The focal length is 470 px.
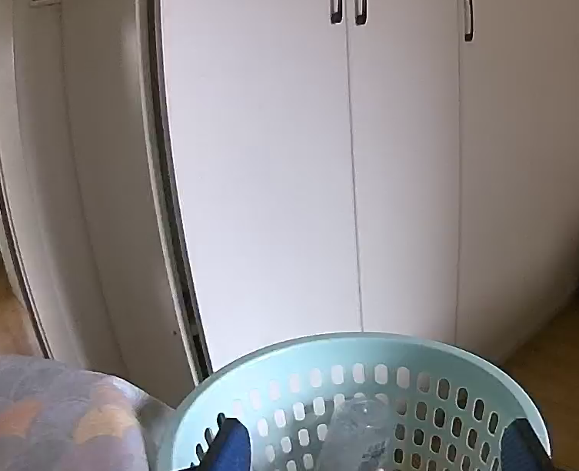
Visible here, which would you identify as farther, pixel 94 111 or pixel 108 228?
pixel 108 228

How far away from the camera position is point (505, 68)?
1.136 m

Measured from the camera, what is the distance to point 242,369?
0.386 m

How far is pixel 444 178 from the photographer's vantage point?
1.046 meters

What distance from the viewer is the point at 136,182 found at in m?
0.715

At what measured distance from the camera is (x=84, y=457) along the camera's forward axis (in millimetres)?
283

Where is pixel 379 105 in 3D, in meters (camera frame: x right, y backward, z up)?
(0.162, -0.868, 0.249)

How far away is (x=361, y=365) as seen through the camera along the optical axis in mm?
411

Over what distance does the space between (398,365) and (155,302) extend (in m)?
0.513

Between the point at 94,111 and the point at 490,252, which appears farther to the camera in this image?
the point at 490,252

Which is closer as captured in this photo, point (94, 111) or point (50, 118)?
point (94, 111)

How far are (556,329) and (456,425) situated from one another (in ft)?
5.114

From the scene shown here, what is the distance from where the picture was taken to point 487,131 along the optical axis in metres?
1.134

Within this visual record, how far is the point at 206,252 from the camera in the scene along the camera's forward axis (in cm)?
67.9

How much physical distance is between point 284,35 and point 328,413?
55.9 centimetres

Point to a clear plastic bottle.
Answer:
[352,457]

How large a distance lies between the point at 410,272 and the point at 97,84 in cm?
77.0

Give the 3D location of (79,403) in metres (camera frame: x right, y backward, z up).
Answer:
(-0.176, -0.342, -0.126)
